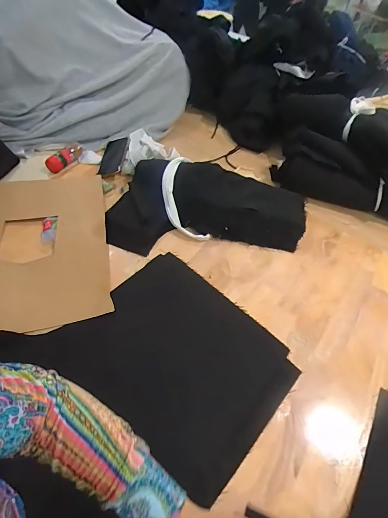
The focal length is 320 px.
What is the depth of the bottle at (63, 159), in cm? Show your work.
Edges: (47, 169), (81, 147)
Actual size ≈ 11.2 cm
Apparent size = sqrt((81 - 47)^2 + (169 - 147)^2) = 40 px
Distance = focal length * actual size / apparent size = 320 * 11.2 / 40 = 89.6 cm
